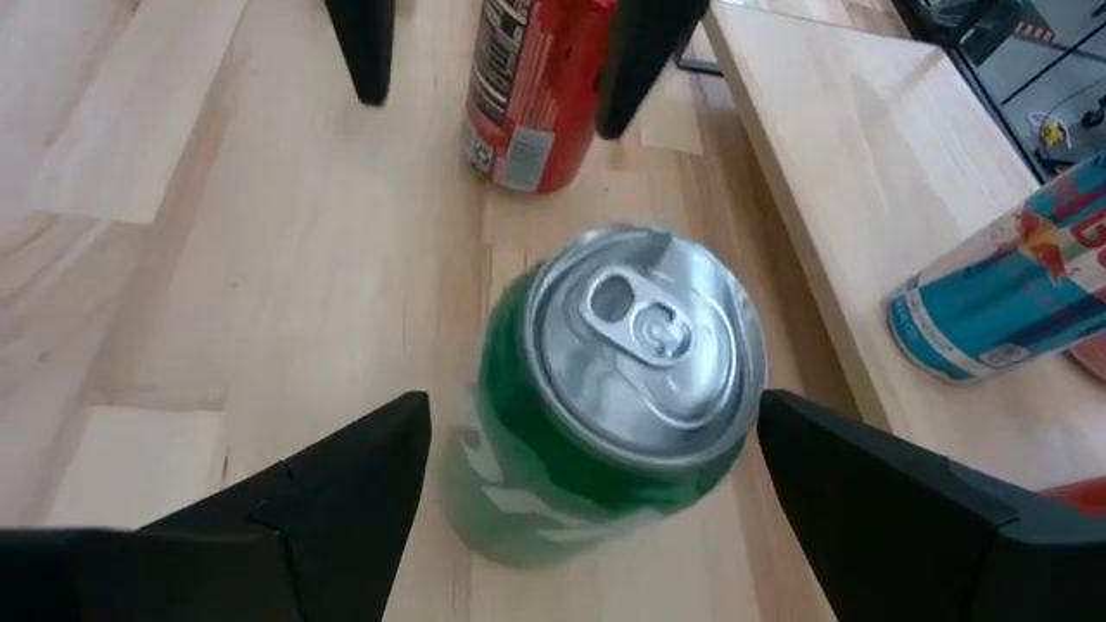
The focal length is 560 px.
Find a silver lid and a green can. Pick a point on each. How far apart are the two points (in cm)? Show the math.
Silver lid: pixel (643, 322), depth ≈ 11.0 cm
Green can: pixel (597, 441), depth ≈ 10.0 cm
Offset across the image ≈ 2.3 cm
Depth offset = 11.0 - 10.0 = 1.0 cm
Distance = √(offset across the image² + depth offset²) = √(2.3² + 1.0²) = 2.5 cm
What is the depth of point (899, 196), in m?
0.295
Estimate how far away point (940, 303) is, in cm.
22.2
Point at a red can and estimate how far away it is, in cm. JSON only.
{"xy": [540, 54], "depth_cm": 21.5}
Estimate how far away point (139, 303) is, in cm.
21.2
